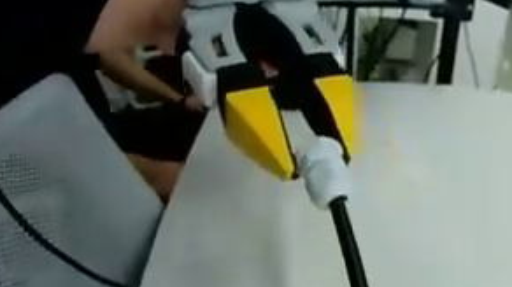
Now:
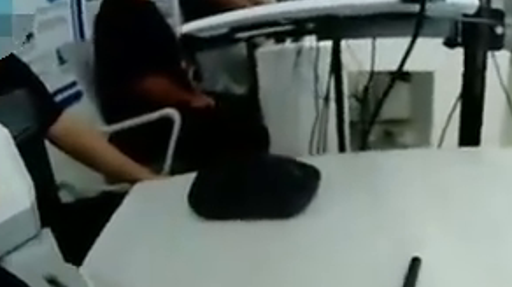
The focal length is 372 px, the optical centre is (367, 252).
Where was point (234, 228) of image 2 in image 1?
[293, 114]
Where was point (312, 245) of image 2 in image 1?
hidden
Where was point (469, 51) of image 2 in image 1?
[447, 20]
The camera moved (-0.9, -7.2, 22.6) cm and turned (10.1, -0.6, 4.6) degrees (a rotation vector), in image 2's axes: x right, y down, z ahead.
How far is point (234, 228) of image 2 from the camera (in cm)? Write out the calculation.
Same point in image 1: (293, 114)
Lens distortion: too large to triangulate
Depth by eye ~ 24.1 cm
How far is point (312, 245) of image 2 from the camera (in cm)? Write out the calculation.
Same point in image 1: hidden, so can't triangulate
Depth by eye ~ 22.3 cm
